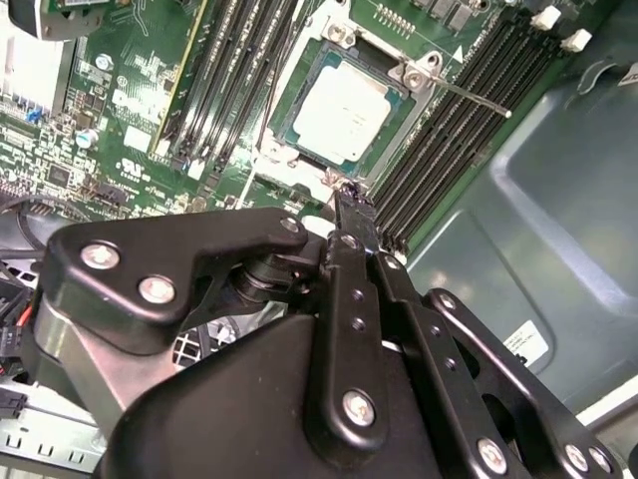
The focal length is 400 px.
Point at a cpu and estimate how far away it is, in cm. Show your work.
Location: (344, 109)
Endpoints: (318, 154), (365, 75)
Span in pixels = sqrt((365 - 318)**2 + (154 - 75)**2) = 92 px
Actual span ~ 4.8 cm
Distance = focal length * actual span / span in pixels = 400 * 4.8 / 92 = 20.9 cm
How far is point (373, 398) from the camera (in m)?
0.066
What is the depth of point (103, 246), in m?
0.072
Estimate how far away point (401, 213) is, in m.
0.248
